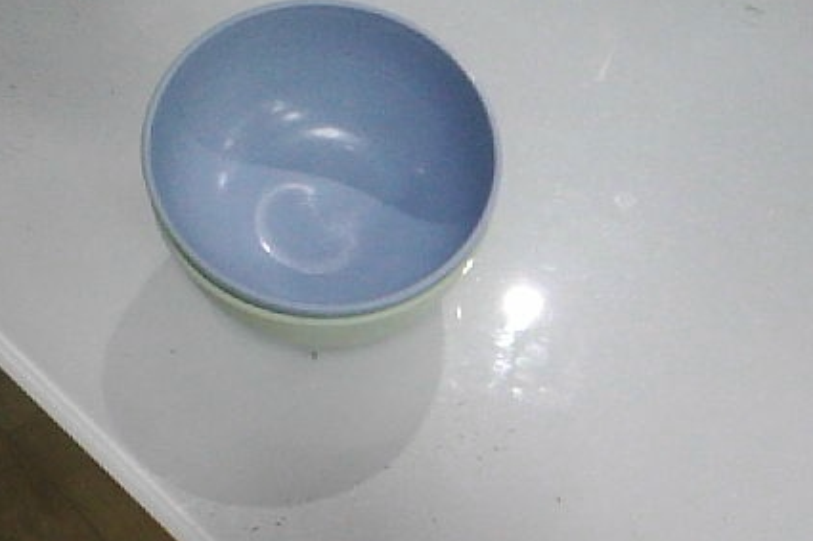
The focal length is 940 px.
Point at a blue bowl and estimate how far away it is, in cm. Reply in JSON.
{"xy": [322, 161], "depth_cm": 41.6}
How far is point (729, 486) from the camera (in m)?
0.377
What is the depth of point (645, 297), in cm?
41.6
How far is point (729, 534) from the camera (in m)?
0.369
